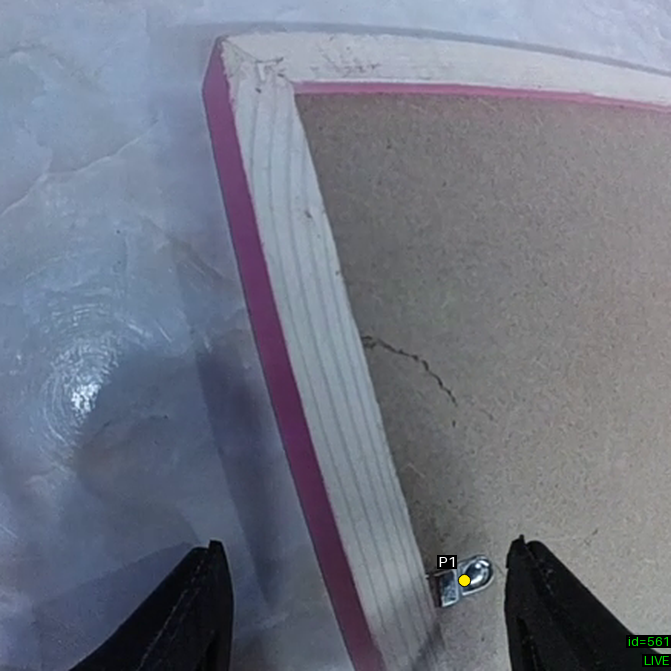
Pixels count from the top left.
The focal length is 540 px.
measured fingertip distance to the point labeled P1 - 1.0 inches
